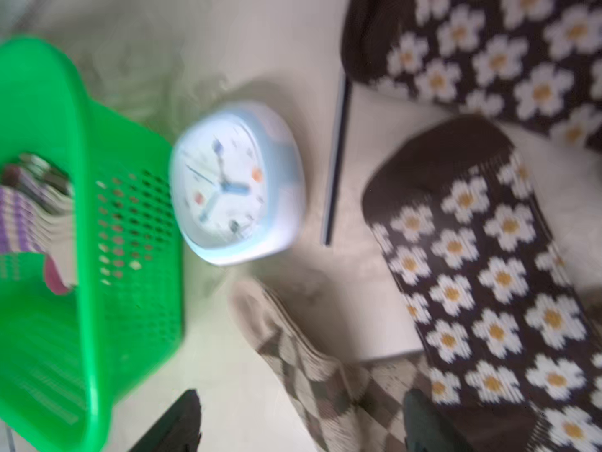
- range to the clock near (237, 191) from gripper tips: 13.4 cm
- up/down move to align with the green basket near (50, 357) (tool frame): 13.9 cm down
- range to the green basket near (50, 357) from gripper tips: 33.6 cm
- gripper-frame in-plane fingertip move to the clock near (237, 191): 4.4 cm left, 3.6 cm up
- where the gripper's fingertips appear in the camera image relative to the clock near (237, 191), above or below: below
